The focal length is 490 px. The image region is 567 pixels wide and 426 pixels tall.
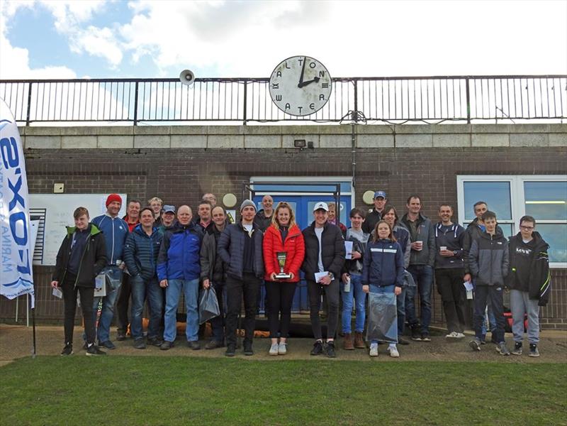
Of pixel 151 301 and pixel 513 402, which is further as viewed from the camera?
pixel 151 301

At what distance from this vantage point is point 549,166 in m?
8.90

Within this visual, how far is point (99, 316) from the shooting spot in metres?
6.39

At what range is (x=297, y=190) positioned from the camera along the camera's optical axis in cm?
927

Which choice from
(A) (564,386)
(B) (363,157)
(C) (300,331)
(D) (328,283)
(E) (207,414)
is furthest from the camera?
(B) (363,157)

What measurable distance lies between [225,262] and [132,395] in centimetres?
211

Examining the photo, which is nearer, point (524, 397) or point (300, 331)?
point (524, 397)

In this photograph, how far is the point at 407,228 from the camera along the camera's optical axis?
7117mm

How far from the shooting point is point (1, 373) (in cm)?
532

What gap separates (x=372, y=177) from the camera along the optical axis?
8.99 metres

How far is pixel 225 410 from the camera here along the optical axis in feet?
13.5

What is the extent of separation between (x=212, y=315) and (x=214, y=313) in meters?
0.04

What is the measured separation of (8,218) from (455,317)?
6.08m

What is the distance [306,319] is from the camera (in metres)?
7.77

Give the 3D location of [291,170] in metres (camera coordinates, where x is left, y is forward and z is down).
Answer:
(-0.15, 9.04, -0.80)

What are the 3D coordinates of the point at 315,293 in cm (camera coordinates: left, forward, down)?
(-40, 618, 102)

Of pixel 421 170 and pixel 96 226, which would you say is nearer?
pixel 96 226

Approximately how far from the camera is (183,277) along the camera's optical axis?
6434 mm

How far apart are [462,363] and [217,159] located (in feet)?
18.1

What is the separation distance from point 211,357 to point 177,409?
1.81 meters

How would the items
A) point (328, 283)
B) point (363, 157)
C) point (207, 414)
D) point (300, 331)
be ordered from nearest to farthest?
point (207, 414)
point (328, 283)
point (300, 331)
point (363, 157)

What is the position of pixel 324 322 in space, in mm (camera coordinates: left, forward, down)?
(-620, 7270, 1637)

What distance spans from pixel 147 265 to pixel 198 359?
1.49 m
